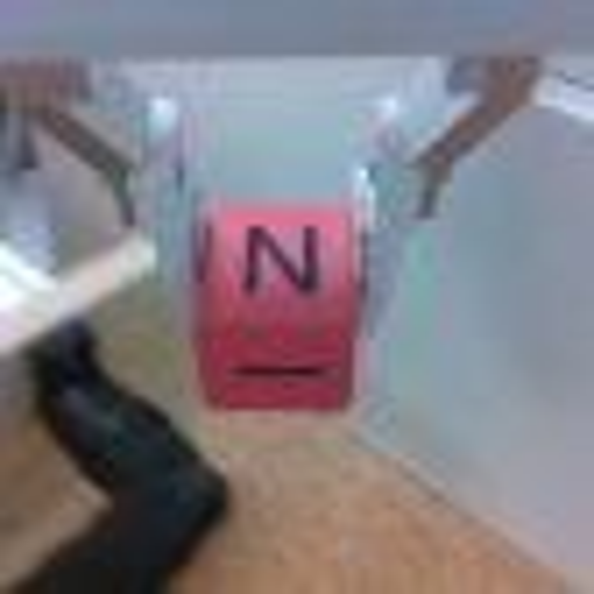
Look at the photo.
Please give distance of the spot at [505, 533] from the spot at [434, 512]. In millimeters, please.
Looks like 39 millimeters.
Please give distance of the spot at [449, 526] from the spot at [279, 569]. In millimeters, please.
Looks like 97 millimeters.
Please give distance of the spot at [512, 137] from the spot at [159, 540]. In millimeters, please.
Looks like 192 millimeters.
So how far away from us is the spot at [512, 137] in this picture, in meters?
Estimated at 0.285 meters.
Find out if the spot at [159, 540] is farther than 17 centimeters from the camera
yes
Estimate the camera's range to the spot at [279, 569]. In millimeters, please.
It's 385 millimeters away.
